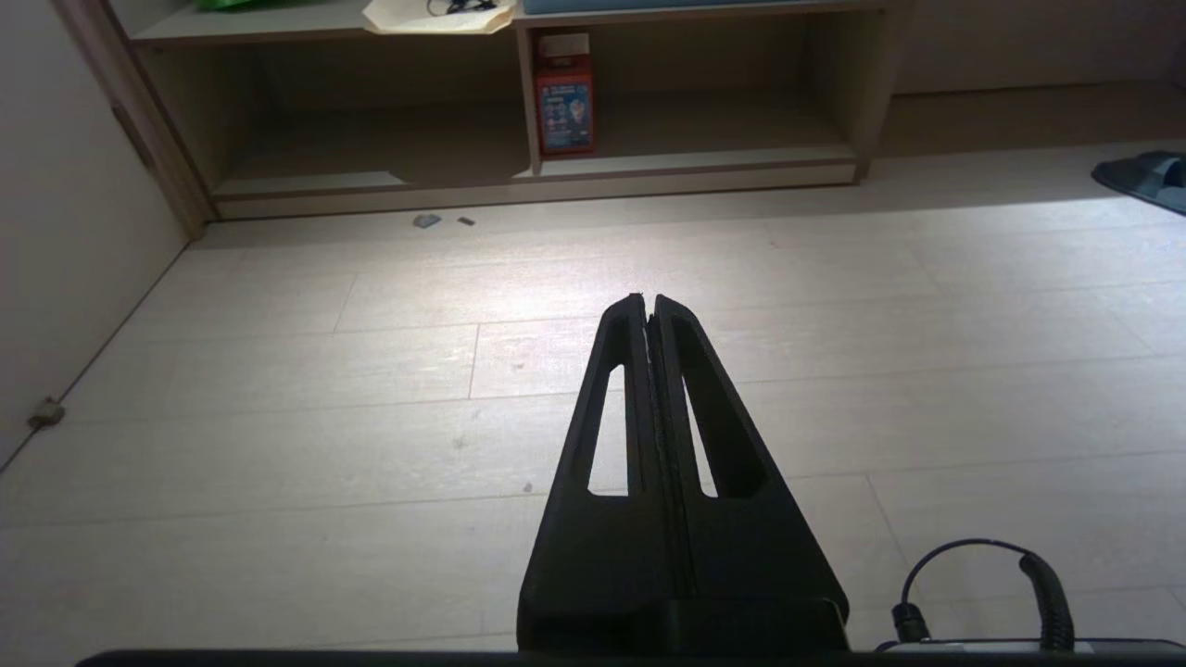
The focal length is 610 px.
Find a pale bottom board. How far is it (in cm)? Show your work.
Pixel: (834, 174)
Edge pixels: (219, 210), (856, 173)
Size in pixels = sqrt((856 - 219)^2 + (210 - 173)^2) = 638 px
Real size ≈ 156.6 cm
Distance from the camera = focal length * real size / size in pixels = 610 * 156.6 / 638 = 149.7 cm
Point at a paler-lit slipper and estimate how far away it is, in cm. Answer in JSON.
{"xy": [1142, 177], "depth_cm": 142.7}
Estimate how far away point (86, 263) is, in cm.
113.3
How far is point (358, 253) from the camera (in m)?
1.358
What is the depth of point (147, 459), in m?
0.966
